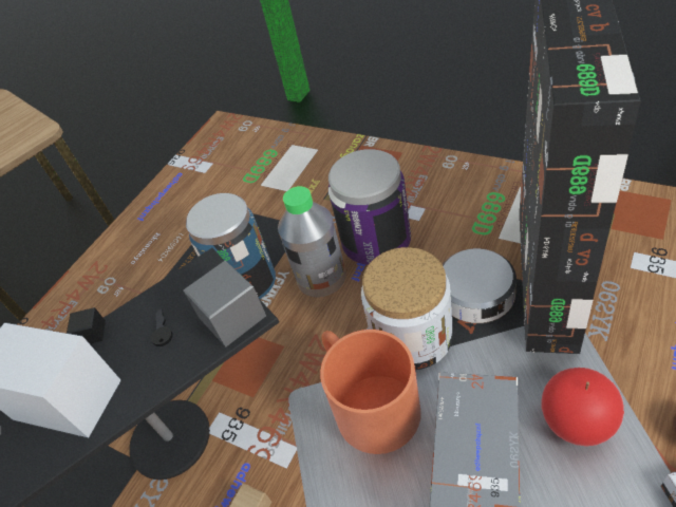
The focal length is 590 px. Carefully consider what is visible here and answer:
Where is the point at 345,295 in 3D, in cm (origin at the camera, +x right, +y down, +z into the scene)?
(0.9, 5.0, 71.1)

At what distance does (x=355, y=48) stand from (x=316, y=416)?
2.211 m

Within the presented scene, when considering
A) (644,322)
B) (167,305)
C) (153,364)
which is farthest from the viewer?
(644,322)

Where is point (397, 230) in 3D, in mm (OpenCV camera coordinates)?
(70, -27, 698)

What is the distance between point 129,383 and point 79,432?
53mm

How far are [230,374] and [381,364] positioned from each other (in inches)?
6.91

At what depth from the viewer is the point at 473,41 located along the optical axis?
2.427m

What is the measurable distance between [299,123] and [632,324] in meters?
1.796

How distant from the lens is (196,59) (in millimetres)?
2729

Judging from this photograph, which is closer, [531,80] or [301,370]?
[531,80]

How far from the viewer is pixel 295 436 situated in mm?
601

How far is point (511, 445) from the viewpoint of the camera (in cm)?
48.4

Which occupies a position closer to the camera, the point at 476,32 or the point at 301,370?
the point at 301,370

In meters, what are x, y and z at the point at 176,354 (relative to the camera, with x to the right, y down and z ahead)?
(-0.140, 0.088, 0.517)

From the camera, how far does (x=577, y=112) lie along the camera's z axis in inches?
15.59

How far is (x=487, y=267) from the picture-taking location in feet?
2.157

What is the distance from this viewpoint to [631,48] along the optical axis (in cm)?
221.3

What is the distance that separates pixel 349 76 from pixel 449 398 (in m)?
2.076

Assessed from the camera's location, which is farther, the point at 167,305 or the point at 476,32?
the point at 476,32

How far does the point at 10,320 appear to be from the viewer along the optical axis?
1835 mm

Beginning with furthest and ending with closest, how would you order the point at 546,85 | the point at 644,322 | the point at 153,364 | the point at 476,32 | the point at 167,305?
the point at 476,32
the point at 644,322
the point at 167,305
the point at 153,364
the point at 546,85

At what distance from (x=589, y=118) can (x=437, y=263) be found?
220 mm

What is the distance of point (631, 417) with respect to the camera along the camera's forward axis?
556 millimetres
